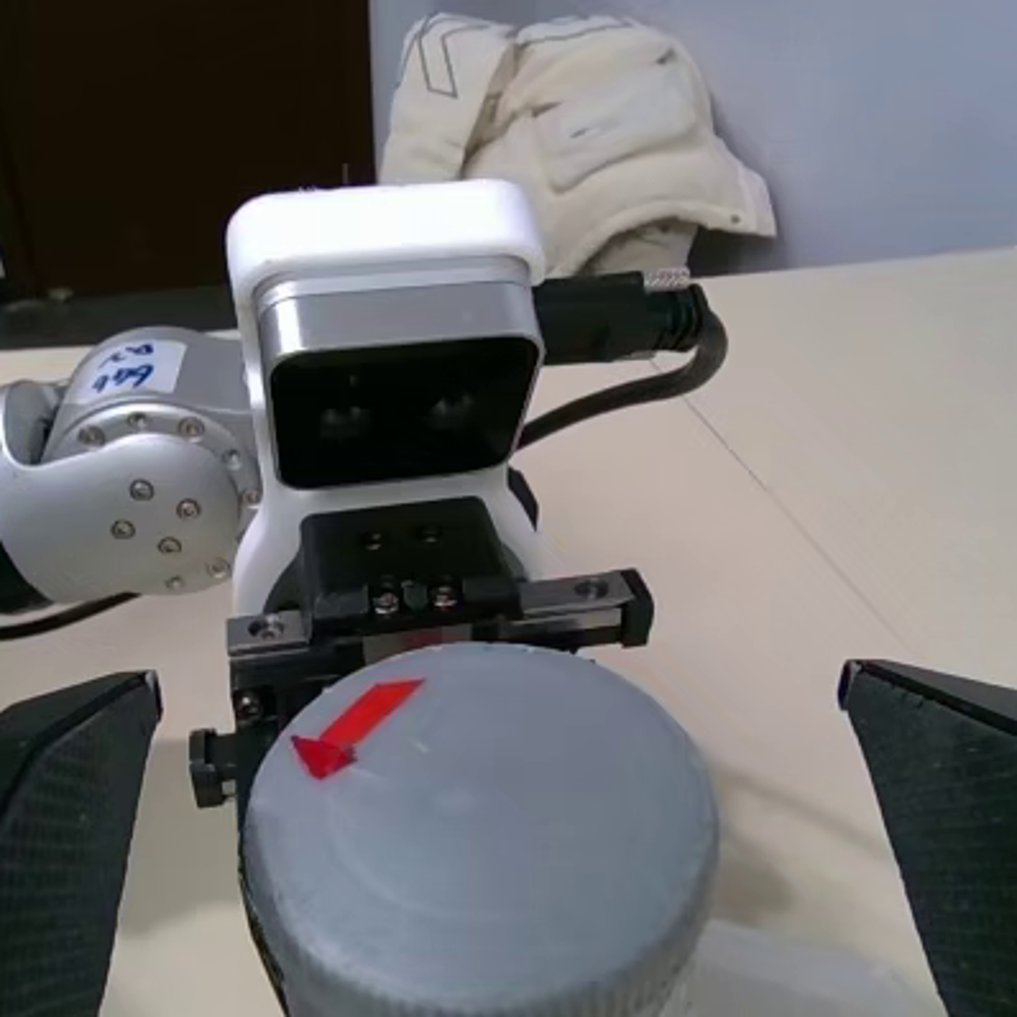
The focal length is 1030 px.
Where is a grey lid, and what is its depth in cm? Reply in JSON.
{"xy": [479, 895], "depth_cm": 8.4}
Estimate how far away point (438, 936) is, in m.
0.082
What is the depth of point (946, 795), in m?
0.086
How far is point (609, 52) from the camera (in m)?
1.138
